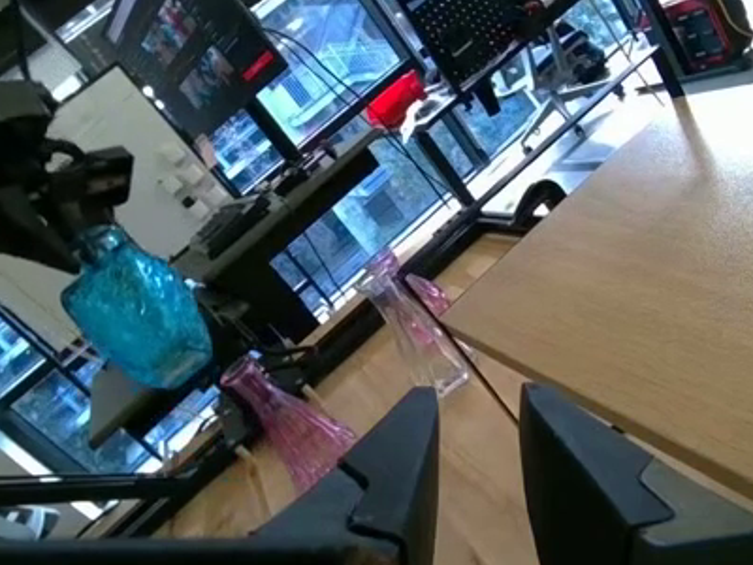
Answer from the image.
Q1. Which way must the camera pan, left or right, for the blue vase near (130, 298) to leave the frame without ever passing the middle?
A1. right

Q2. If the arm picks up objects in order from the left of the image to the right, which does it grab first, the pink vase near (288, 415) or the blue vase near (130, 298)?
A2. the blue vase

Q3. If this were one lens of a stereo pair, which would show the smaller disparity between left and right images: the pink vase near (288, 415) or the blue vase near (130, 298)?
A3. the pink vase

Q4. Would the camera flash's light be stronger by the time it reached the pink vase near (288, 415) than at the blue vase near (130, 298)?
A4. no

